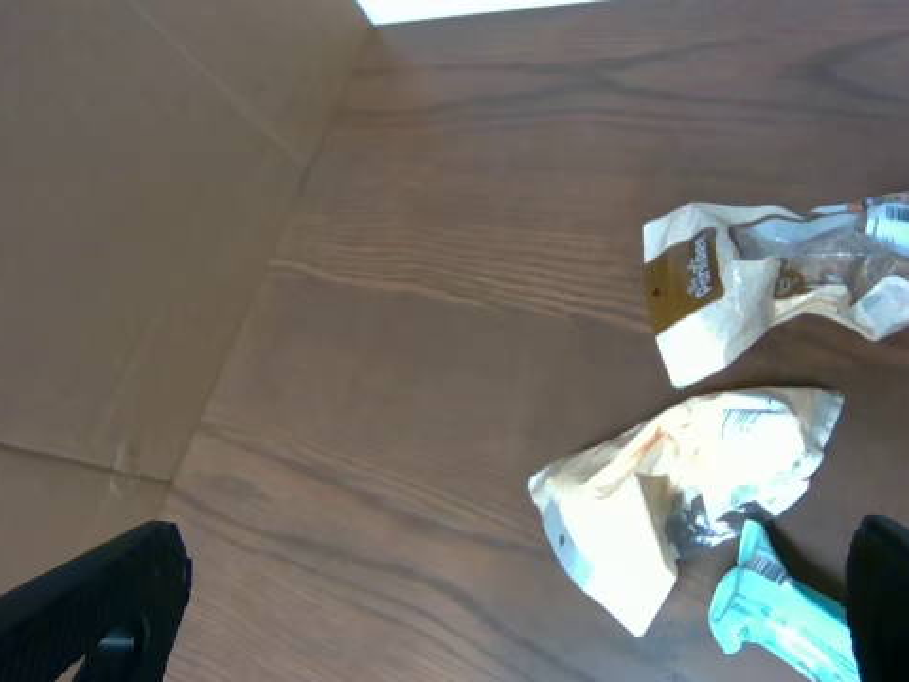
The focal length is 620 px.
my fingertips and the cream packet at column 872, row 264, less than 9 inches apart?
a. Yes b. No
b

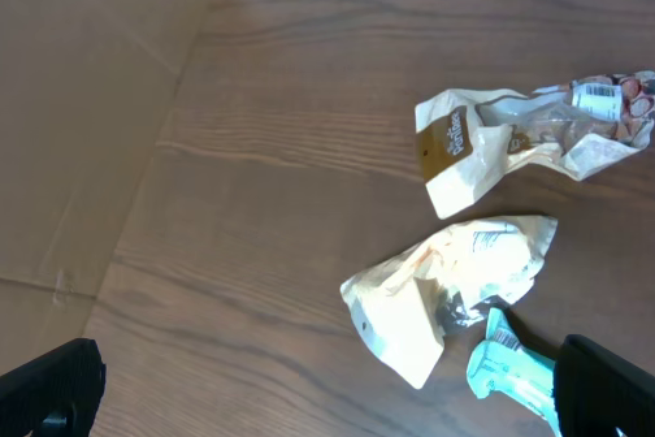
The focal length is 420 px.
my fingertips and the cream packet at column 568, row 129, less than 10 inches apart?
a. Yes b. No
b

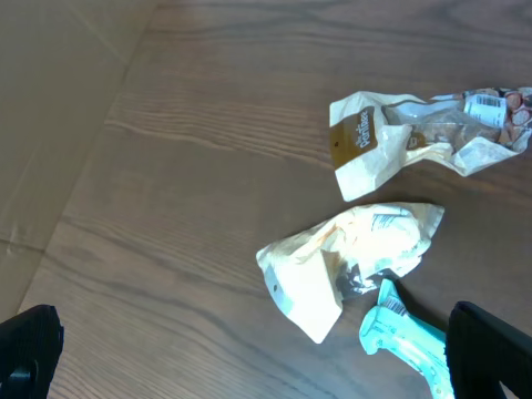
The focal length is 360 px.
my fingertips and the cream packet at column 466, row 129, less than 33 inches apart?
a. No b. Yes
b

